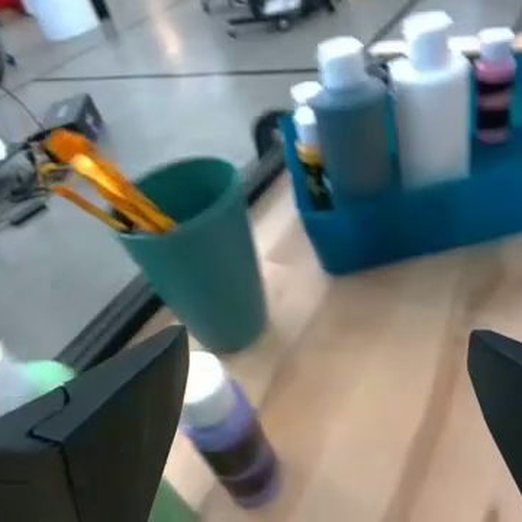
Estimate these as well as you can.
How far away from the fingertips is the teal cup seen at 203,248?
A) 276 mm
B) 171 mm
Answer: B
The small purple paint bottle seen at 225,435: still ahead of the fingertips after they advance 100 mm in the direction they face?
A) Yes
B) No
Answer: B
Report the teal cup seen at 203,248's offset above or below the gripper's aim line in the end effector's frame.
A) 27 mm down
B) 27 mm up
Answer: A
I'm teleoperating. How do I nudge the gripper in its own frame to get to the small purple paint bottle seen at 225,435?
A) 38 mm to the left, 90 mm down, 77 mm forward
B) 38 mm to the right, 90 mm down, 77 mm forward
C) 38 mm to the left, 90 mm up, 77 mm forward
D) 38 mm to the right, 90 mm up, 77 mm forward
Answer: A
